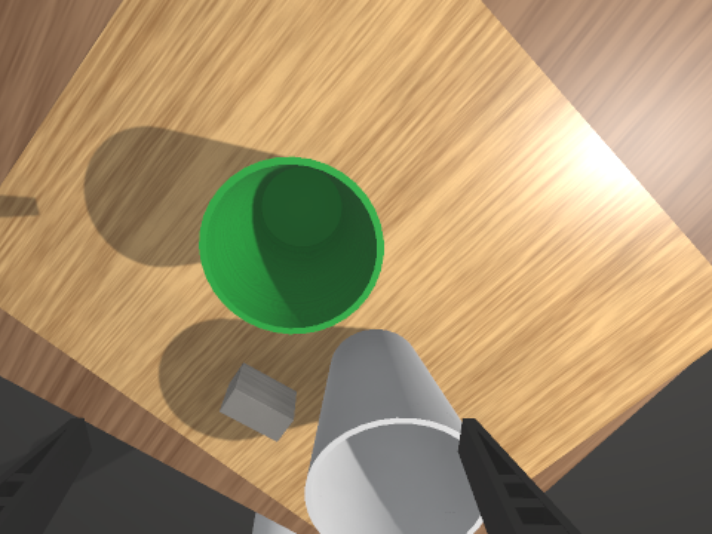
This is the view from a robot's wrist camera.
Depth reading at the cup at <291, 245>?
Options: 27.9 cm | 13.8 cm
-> 27.9 cm
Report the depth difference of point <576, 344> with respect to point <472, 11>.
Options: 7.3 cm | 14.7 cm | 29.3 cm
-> 7.3 cm
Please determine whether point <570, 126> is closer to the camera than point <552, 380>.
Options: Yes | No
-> Yes
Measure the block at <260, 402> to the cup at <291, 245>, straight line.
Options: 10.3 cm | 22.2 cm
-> 10.3 cm
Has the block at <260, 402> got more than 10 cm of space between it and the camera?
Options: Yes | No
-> Yes
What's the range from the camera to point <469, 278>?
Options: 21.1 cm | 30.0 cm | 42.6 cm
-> 30.0 cm
